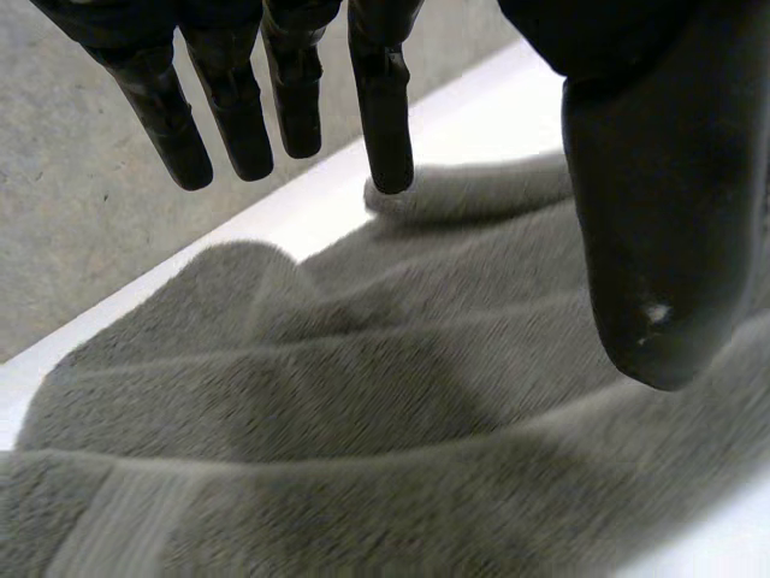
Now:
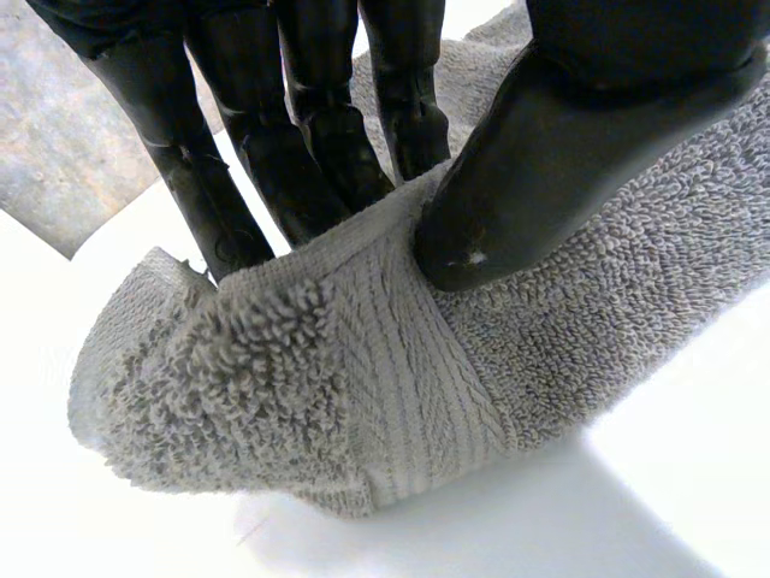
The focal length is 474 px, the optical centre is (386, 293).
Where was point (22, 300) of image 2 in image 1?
out of view
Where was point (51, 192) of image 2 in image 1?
out of view
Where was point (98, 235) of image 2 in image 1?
out of view
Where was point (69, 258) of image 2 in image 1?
out of view
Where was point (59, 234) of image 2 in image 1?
out of view
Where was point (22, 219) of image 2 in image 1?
out of view
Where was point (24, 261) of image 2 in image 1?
out of view
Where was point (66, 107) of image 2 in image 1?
out of view
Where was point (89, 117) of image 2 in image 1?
out of view
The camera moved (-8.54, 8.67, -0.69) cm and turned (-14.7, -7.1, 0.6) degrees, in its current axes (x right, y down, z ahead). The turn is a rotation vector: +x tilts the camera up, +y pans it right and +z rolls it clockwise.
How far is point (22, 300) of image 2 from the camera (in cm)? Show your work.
In image 1: out of view, so can't triangulate
Depth by eye ≈ 49.4 cm
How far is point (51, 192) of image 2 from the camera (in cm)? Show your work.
In image 1: out of view, so can't triangulate
Depth by eye ≈ 55.8 cm
